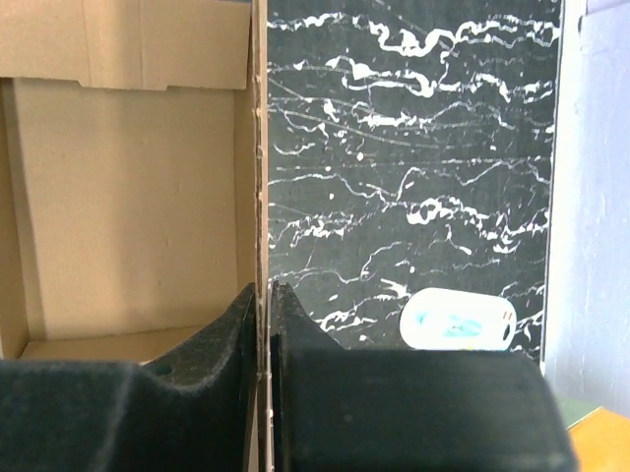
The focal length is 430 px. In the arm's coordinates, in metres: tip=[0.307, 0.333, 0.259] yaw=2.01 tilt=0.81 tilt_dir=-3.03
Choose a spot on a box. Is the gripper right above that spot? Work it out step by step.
Box: pixel (104, 213)
Going straight down, the gripper lands at: (188, 231)
Error right in the picture ≈ -0.067 m
Error up in the picture ≈ 0.017 m
Picture right, in the arm's axes = (cos(yaw), sin(yaw)) = (cos(2.01), sin(2.01)) = (-0.425, 0.905)
Picture up, in the arm's axes = (-sin(yaw), cos(yaw)) = (-0.905, -0.425)
Move = error right × picture right + error up × picture up = -0.067 × (-0.425, 0.905) + 0.017 × (-0.905, -0.425) = (0.013, -0.068) m
Target = tip + move = (0.307, 0.333) + (0.013, -0.068) = (0.320, 0.265) m
Length of the move = √(0.013² + (-0.068)²) = 0.069 m
Lined up (within 0.02 m)? 0.069 ≥ 0.02, so no
